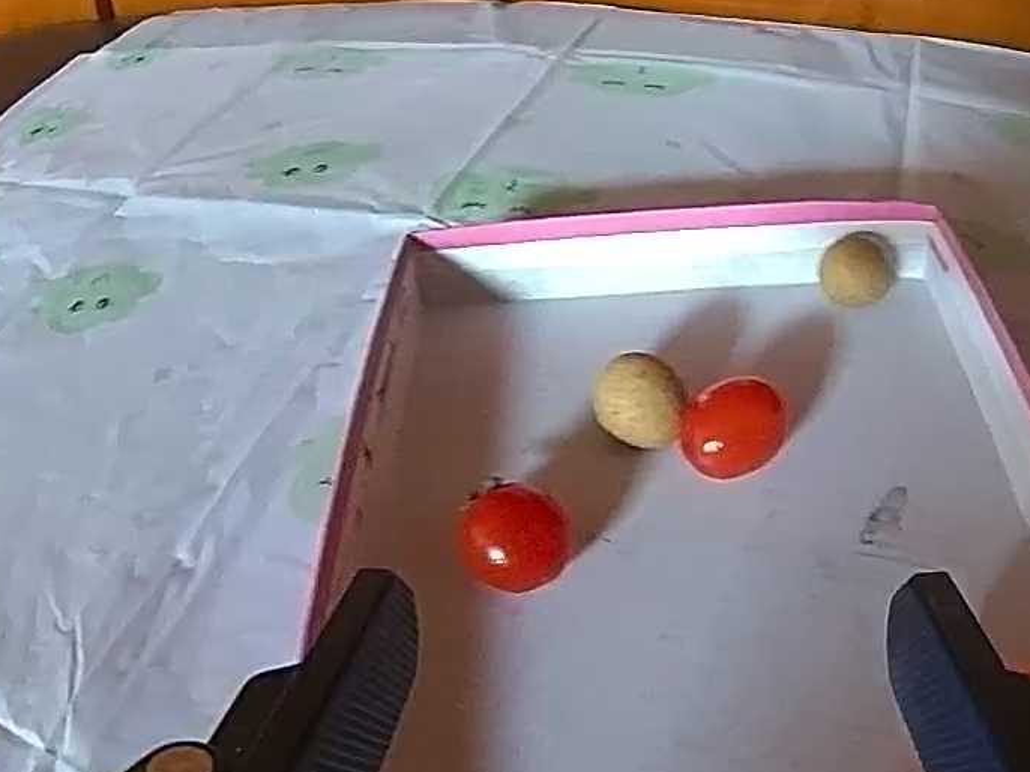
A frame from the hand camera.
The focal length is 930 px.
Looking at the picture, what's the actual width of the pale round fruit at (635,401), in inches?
I'd estimate 1.0 inches.
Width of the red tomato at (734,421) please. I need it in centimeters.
Maybe 3.0 centimeters.
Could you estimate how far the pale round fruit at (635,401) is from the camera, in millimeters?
Estimated at 255 millimeters.
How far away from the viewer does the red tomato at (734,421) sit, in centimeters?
Around 24.6 centimeters.
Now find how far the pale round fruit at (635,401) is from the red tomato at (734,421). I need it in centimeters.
Somewhere around 2.8 centimeters.
